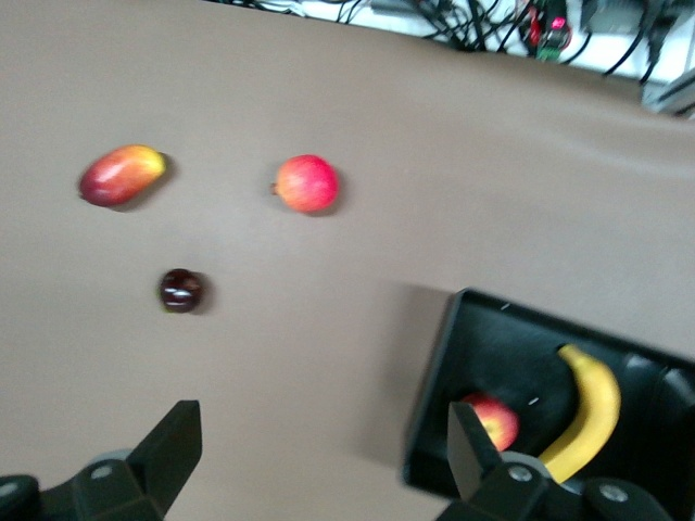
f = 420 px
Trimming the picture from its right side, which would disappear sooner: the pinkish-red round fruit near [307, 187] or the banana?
the banana

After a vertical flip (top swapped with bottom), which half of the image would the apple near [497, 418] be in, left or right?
right

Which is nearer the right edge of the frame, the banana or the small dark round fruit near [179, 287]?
the banana

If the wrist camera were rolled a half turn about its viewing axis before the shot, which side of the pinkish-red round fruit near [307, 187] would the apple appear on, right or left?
left

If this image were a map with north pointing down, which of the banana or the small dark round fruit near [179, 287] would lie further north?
the banana

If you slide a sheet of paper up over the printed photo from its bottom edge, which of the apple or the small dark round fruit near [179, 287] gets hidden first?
the apple

